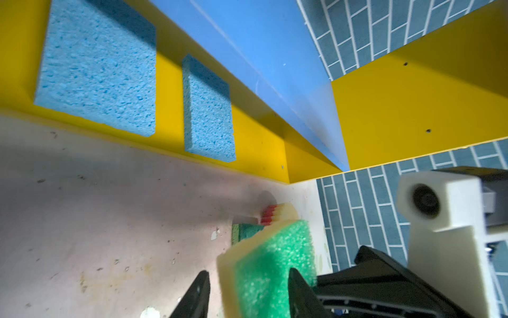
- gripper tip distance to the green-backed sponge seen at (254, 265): 0.017 m
